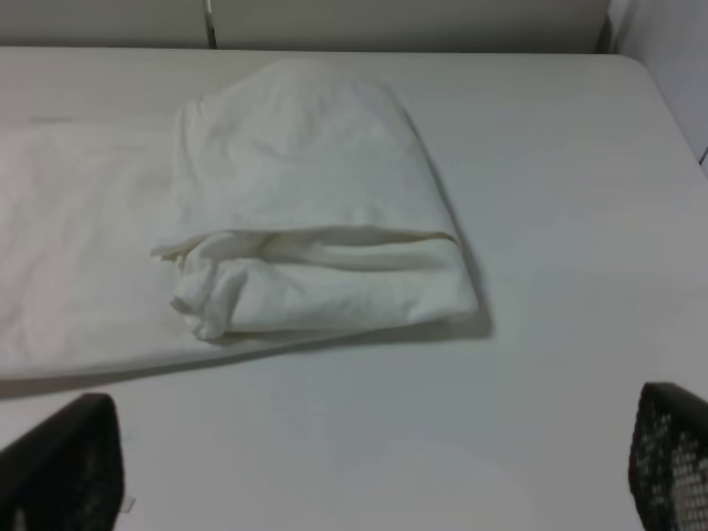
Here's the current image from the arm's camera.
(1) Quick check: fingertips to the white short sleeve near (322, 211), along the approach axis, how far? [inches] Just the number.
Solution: 14.4
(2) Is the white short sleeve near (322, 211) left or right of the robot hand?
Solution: left
